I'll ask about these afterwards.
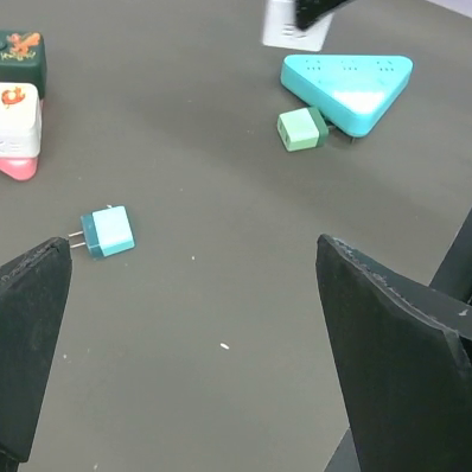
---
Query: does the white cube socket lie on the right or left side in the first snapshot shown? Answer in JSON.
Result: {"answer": "left"}
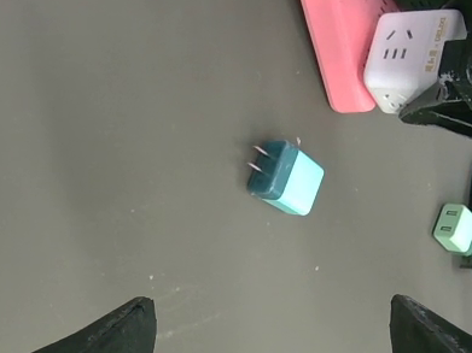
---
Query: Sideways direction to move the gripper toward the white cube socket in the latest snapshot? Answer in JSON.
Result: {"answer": "right"}
